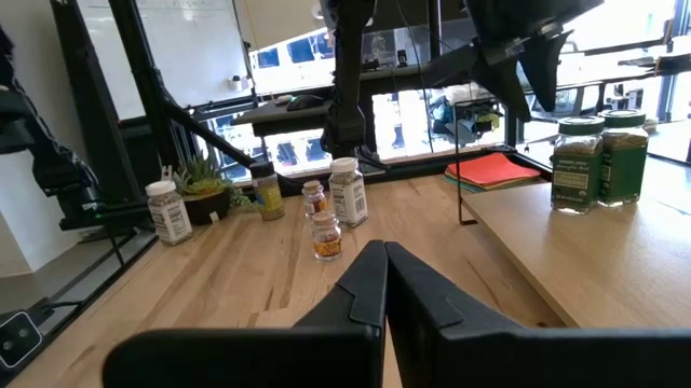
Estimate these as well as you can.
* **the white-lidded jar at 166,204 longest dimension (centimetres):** 11
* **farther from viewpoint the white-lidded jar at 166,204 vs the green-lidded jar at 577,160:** white-lidded jar
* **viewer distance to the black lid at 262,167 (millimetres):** 653
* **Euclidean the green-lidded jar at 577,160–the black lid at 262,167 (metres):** 0.50
